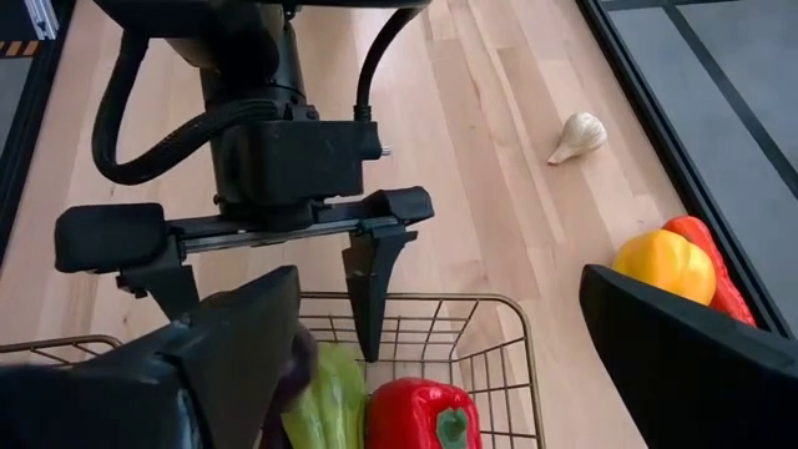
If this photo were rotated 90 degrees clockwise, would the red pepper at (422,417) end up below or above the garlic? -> above
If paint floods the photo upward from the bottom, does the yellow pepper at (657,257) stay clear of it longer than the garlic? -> no
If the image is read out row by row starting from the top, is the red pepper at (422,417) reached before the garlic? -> no
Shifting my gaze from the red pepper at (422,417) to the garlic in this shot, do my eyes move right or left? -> right
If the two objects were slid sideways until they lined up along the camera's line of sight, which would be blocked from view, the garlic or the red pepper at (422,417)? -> the garlic
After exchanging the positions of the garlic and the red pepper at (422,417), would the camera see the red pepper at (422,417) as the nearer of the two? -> no
